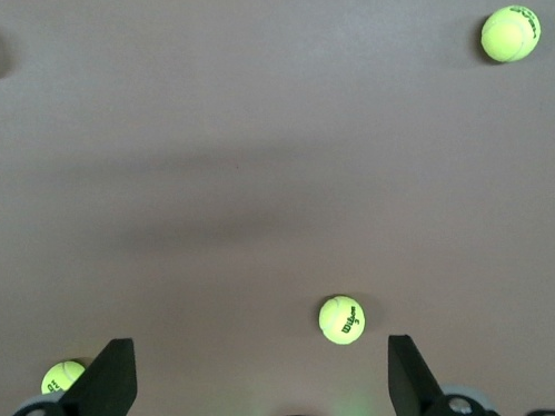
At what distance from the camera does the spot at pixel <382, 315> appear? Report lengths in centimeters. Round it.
It's 67 cm away.
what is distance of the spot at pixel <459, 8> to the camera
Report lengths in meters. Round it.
Depth: 0.54 m.
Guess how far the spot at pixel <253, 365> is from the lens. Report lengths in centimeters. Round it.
It's about 72 cm away.
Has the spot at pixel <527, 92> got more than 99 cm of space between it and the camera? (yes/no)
No
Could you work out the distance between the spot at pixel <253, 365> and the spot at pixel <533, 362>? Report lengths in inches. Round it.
Around 18 in.
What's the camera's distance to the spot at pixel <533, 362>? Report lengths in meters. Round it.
I'd say 0.68 m.
